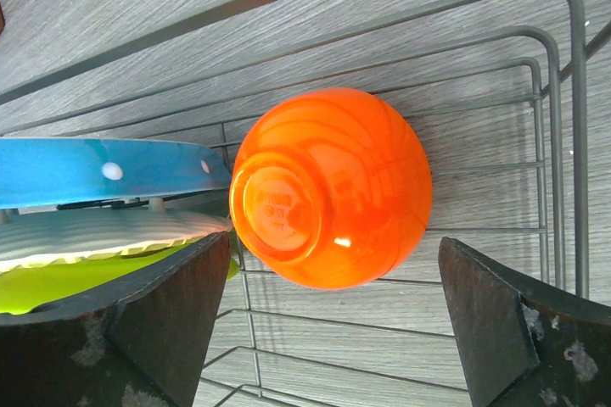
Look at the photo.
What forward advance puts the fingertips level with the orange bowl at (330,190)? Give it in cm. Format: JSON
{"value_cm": 2.1}

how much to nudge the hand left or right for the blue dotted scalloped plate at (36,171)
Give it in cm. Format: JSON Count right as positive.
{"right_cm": -10.8}

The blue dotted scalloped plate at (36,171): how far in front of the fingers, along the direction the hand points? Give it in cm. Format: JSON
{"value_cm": 1.2}

